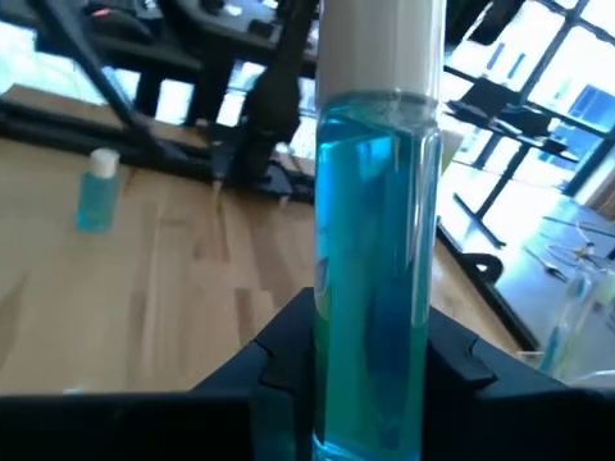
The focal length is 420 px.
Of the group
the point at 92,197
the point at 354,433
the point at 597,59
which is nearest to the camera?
the point at 354,433

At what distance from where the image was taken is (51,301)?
0.362 metres

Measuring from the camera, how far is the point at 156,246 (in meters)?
0.469

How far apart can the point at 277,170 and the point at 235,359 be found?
0.626m

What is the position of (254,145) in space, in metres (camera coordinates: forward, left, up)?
(0.615, 0.079, 0.126)

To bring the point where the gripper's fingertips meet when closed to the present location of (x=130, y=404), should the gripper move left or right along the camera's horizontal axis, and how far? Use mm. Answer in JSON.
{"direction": "left", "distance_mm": 28}

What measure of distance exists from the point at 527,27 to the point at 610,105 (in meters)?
1.461

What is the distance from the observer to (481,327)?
57.8cm

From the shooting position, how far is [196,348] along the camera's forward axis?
37.8cm

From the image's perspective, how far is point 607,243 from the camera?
3948mm

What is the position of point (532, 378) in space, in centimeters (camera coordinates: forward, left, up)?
(6.0, -3.3, -2.2)

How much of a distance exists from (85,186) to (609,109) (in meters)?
5.537

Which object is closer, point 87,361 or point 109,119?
point 87,361

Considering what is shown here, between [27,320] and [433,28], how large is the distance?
38.3 centimetres

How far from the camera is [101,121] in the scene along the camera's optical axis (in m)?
0.624

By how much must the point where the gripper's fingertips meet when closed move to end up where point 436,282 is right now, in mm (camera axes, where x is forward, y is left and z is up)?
(524, -185, -62)

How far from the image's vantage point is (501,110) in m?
2.678

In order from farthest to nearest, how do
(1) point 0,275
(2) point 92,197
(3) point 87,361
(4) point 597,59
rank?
1. (4) point 597,59
2. (2) point 92,197
3. (1) point 0,275
4. (3) point 87,361

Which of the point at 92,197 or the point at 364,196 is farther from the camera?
the point at 92,197

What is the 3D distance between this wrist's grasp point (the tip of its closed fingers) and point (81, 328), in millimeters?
325

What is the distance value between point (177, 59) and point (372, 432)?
0.922 metres

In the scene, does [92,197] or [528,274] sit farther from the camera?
[528,274]

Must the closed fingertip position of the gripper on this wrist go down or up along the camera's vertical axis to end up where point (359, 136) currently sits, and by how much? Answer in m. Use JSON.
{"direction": "up", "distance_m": 0.034}

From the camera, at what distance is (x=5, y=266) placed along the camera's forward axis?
374mm

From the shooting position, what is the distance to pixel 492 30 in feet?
0.893

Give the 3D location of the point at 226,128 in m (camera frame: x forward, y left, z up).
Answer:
(0.742, 0.145, 0.182)

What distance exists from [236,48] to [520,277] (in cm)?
257.7
